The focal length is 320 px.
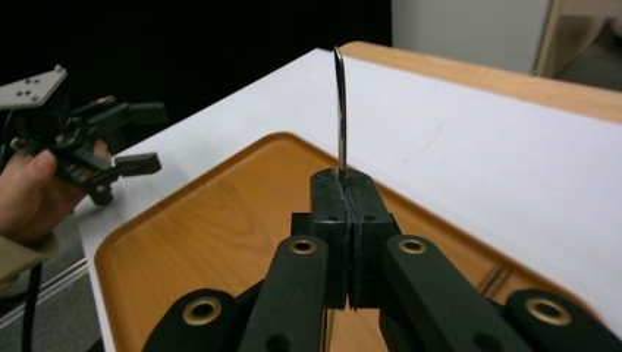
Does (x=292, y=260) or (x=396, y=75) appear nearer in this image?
(x=292, y=260)

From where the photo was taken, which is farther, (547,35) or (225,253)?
(547,35)

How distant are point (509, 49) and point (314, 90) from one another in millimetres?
1184

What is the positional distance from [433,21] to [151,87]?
1260 millimetres

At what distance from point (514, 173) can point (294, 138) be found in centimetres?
24.5

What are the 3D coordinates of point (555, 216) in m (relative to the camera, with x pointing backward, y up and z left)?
(-0.260, -0.033, -0.203)

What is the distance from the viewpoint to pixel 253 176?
0.39 m

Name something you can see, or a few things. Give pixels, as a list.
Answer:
- silver utensil (341,109)

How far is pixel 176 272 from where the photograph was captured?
0.30 m

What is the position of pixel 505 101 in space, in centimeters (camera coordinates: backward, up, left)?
(-38.3, 9.1, -23.8)

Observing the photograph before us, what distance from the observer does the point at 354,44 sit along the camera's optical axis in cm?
66.9

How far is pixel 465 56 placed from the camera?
1456mm

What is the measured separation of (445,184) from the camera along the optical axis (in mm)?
312

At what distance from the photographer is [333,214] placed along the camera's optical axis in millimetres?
82

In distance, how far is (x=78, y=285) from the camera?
121.4 centimetres

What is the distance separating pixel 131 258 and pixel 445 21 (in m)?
1.57

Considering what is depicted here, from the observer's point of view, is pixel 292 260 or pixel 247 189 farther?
pixel 247 189

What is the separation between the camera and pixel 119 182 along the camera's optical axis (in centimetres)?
44.3
